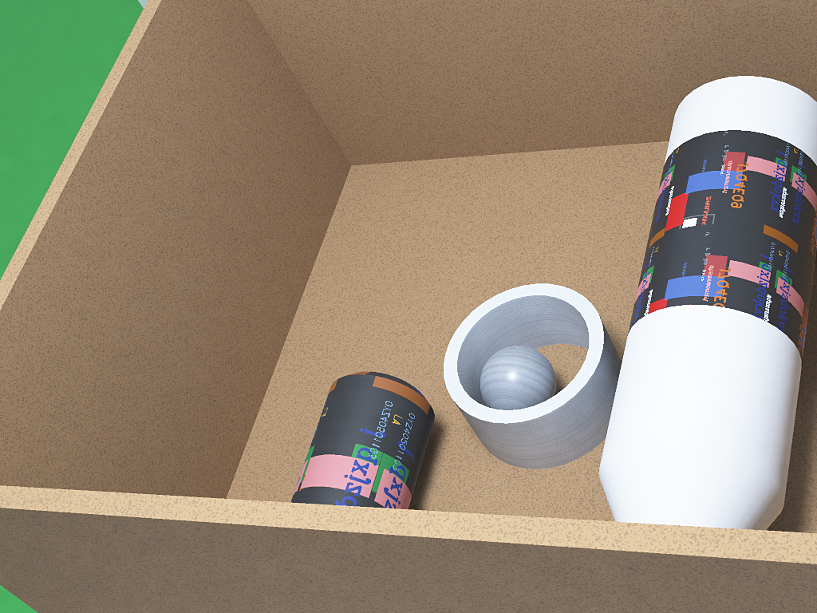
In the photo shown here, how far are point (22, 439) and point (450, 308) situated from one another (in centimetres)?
28.5

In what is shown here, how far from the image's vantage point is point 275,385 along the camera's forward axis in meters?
0.858

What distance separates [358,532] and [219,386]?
339 millimetres

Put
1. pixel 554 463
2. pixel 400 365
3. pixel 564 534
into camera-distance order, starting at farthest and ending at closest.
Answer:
pixel 400 365
pixel 554 463
pixel 564 534

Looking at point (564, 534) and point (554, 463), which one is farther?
point (554, 463)

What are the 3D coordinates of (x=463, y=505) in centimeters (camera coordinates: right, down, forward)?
(3.1, 11.0, 74.6)

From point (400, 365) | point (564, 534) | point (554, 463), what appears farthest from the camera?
point (400, 365)

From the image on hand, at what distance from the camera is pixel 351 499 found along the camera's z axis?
706 millimetres

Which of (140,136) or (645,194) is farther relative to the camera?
(645,194)

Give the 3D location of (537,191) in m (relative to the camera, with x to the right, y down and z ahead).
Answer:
(0.083, -0.075, 0.871)

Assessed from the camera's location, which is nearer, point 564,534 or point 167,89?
point 564,534

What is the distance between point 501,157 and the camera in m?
0.903

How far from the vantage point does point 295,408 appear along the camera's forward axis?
0.840 metres

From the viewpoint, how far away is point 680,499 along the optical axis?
60.9 centimetres

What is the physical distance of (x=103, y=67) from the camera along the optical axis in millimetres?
2745

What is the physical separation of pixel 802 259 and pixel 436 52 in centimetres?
27.6

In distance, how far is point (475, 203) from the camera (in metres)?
0.887

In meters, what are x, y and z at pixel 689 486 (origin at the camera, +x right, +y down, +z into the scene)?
(0.127, 0.081, 0.608)

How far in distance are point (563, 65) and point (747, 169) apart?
0.166 m

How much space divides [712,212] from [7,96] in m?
2.394

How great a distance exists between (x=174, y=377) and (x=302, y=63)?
0.777ft

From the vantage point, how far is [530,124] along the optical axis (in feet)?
2.865

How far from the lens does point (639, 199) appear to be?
83.1cm
